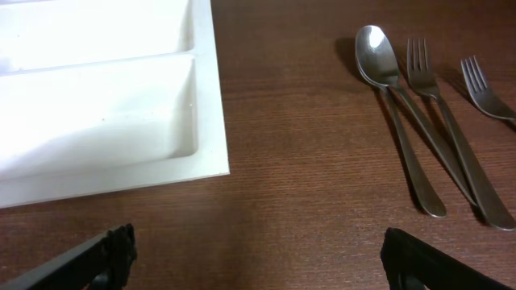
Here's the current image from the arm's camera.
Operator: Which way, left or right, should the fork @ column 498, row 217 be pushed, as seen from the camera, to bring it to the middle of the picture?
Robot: Left.
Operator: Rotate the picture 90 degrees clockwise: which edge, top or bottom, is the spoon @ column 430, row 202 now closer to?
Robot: Bottom.
